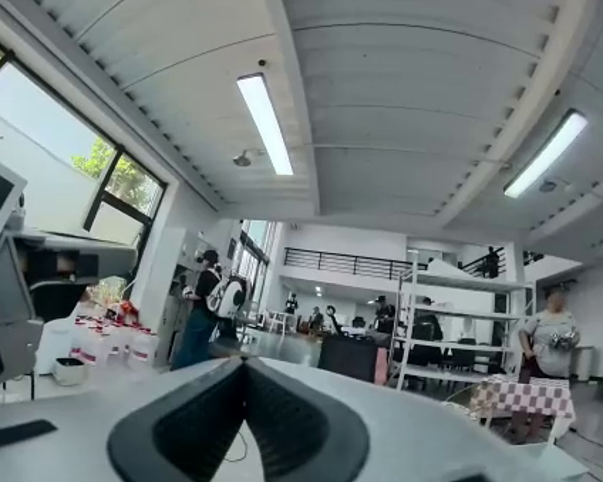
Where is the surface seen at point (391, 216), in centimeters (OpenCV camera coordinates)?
(146.9, -39.2, 351.6)

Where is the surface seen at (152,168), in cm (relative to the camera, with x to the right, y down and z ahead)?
(-202.1, -107.6, 245.2)

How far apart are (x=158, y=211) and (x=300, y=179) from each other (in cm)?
214.4

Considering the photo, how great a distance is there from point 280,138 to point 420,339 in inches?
113.58

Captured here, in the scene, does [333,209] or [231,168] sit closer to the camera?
[231,168]

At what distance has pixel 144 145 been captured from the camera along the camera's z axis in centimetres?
208.1

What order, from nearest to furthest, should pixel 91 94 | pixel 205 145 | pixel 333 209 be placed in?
pixel 91 94, pixel 205 145, pixel 333 209

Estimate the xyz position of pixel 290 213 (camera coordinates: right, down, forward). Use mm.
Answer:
(-175, -466, 3701)

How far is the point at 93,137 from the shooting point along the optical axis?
5.372ft

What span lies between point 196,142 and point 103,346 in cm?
257.5

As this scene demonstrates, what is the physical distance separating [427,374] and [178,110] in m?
4.105

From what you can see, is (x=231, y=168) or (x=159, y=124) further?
(x=231, y=168)

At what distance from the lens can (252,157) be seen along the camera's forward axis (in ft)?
8.696

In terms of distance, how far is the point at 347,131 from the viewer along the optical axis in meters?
2.144

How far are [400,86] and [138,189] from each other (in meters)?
3.245

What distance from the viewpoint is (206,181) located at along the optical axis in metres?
3.284

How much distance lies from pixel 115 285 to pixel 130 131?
6.485 ft

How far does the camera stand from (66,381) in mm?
815

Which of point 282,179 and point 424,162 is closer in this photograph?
point 424,162

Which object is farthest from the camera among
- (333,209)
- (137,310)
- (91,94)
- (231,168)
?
(333,209)

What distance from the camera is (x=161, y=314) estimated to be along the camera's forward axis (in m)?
2.060

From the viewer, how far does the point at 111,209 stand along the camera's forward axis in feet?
6.496

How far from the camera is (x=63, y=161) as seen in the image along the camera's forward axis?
1.329 meters
